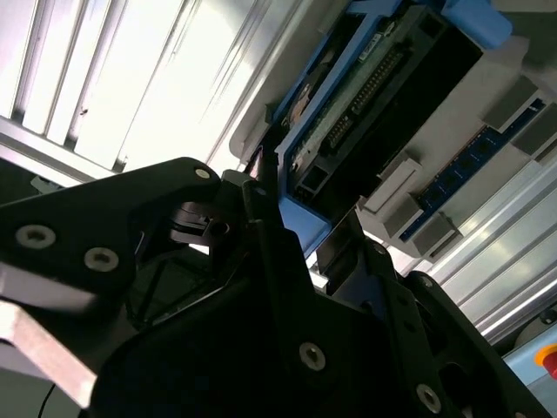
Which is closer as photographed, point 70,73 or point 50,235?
point 50,235

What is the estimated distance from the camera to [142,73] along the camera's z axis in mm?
246

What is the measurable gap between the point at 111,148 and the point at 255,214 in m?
0.22

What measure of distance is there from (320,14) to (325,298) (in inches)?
7.84

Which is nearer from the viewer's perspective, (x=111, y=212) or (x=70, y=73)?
(x=111, y=212)

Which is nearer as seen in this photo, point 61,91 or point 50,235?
point 50,235

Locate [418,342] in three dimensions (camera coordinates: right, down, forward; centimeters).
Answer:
(3.4, 3.3, 8.2)

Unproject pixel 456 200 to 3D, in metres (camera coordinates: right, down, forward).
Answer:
(0.152, -0.005, 0.292)

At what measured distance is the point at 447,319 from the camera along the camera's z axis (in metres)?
0.11

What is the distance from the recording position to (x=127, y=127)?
0.27m

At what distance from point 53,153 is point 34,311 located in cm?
25.9

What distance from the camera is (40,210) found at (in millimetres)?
71

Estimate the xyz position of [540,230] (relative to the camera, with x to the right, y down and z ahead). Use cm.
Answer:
(24.4, 2.2, 31.7)

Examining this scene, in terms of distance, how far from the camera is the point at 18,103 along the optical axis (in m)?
0.26

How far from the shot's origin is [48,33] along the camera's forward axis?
232 mm

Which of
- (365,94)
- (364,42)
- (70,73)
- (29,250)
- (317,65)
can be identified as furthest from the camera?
(70,73)

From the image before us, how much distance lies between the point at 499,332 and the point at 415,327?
15.29 inches

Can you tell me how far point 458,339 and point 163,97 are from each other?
0.24 m

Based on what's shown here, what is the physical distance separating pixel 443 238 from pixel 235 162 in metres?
0.18

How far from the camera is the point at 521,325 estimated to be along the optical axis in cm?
37.2

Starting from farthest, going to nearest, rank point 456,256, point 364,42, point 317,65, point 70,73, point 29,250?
1. point 456,256
2. point 70,73
3. point 317,65
4. point 364,42
5. point 29,250

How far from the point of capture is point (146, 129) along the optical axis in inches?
10.52

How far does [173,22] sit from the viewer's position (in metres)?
0.23
